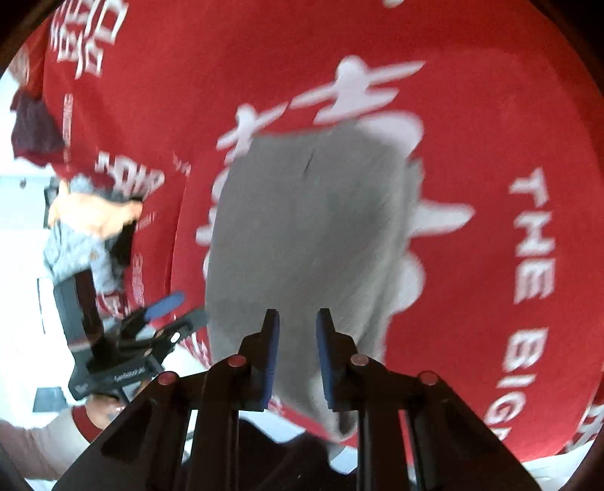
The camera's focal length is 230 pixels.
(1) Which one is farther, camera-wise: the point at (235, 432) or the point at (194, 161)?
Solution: The point at (194, 161)
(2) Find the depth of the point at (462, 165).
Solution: 14.7 centimeters
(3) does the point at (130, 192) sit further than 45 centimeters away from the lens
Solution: Yes
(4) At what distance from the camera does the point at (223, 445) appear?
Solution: 4.3 centimeters
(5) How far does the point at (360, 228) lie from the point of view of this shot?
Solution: 16.7 centimeters
